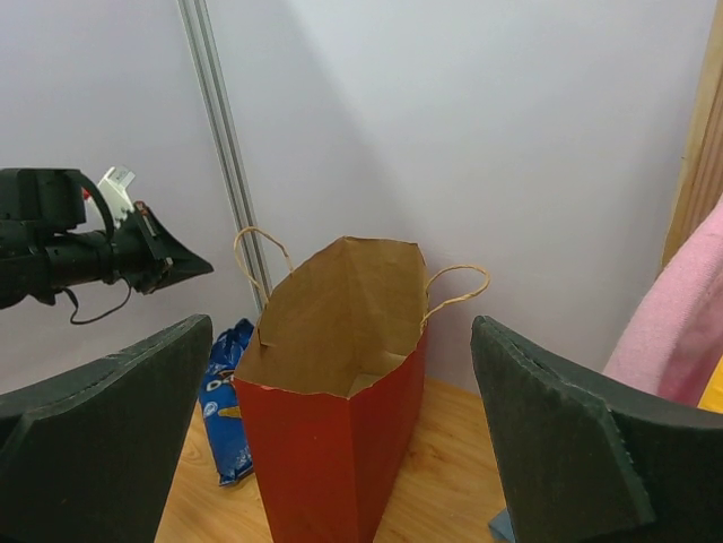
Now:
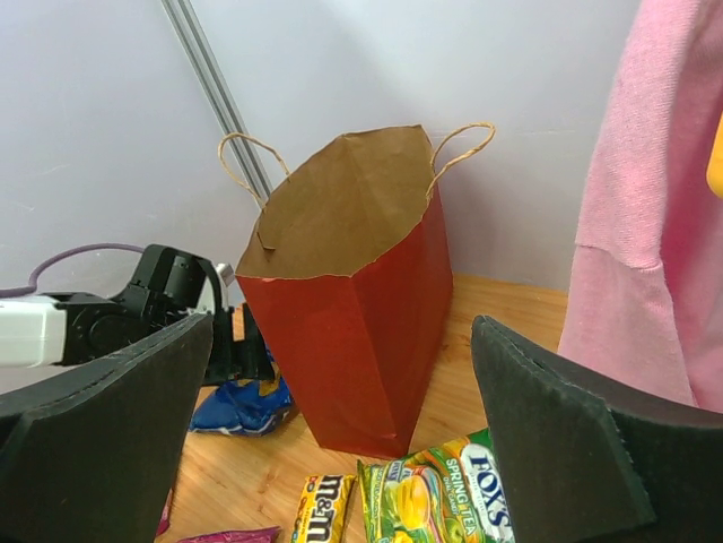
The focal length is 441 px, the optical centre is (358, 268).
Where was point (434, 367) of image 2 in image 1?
[399, 474]
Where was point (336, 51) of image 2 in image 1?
[350, 161]
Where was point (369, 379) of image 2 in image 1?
[344, 492]
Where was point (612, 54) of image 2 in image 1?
[593, 224]
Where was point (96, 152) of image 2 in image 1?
hidden
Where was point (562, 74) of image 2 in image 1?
[549, 228]
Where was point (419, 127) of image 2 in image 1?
[416, 245]
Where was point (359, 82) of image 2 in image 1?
[367, 191]
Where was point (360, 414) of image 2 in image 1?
[327, 523]
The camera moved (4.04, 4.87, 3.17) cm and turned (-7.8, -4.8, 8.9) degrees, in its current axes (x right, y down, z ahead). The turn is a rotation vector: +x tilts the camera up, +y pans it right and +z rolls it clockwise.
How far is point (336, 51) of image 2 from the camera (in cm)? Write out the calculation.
Same point in image 1: (350, 161)
Lens distortion: small
With the camera's turn undone = (350, 161) rotated by (7.8, 4.8, -8.9) degrees = (365, 95)
Disparity in y = 95 - 51 = 44 px
Pixels from centre = 95 - 268 = -173 px
Depth = (focal length × move down - pixels from centre × move ahead) / disparity = (441 × 4.87 - (-173) × 3.17) / 44 = (2147.67 - (-548.41)) / 44 = 2696.08 / 44 = 61.3 cm
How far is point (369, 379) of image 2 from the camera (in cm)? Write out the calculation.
Same point in image 1: (344, 492)
Lens distortion: small
With the camera's turn undone = (344, 492) rotated by (7.8, 4.8, -8.9) degrees = (409, 419)
Disparity in x = 409 - 369 = 40 px
Pixels from centre = 409 - 358 = 51 px
Depth = (focal length × move right - pixels from centre × move ahead) / disparity = (441 × 4.04 - 51 × 3.17) / 40 = (1781.64 - 161.67) / 40 = 1619.97 / 40 = 40.5 cm
